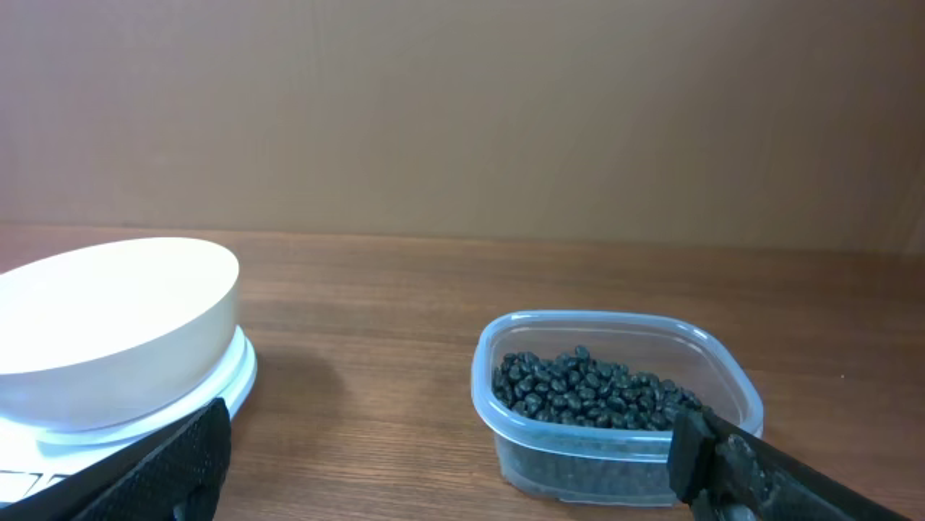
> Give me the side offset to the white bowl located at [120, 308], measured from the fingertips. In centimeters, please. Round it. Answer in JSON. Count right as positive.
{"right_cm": -27}
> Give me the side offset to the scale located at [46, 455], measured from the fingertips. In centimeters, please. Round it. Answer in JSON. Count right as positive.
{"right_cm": -25}
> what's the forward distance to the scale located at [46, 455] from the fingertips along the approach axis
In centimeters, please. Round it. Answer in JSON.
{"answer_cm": 13}
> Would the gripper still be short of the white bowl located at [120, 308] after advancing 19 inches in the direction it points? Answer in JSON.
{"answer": false}
